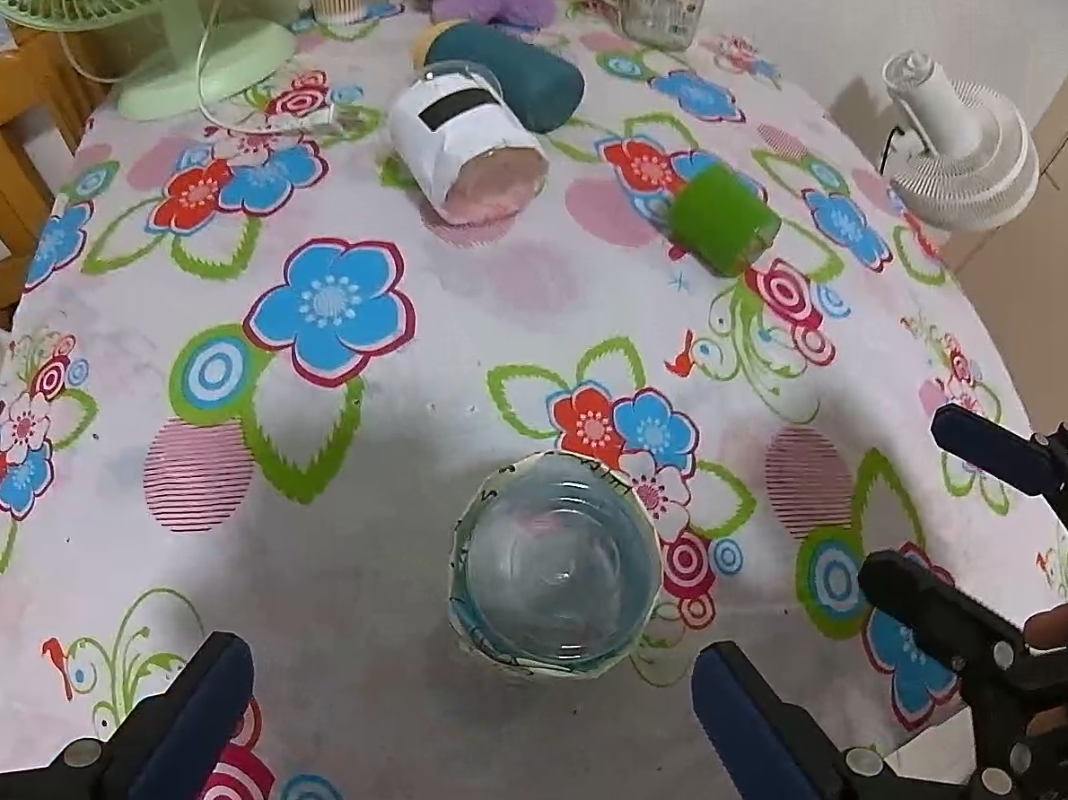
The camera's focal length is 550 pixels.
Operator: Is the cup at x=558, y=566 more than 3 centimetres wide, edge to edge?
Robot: yes
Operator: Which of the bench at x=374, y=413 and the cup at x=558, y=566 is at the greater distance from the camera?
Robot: bench
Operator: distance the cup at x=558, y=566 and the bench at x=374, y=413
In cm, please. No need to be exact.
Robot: 12
